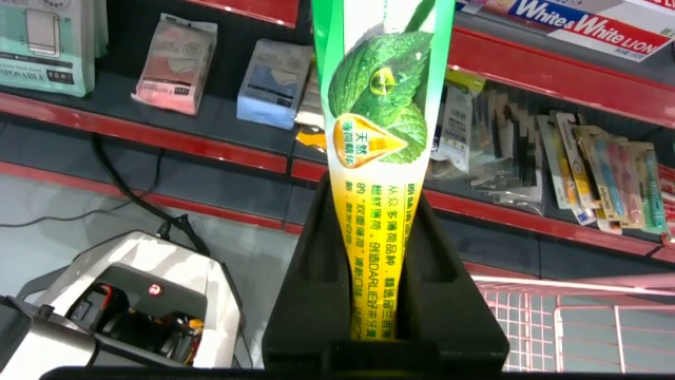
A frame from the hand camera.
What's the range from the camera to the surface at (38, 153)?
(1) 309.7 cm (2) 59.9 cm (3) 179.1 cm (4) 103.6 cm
(4)
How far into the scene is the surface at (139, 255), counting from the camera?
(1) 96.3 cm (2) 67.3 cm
(1)
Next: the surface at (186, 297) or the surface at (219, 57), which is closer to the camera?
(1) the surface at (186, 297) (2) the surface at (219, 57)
(2)
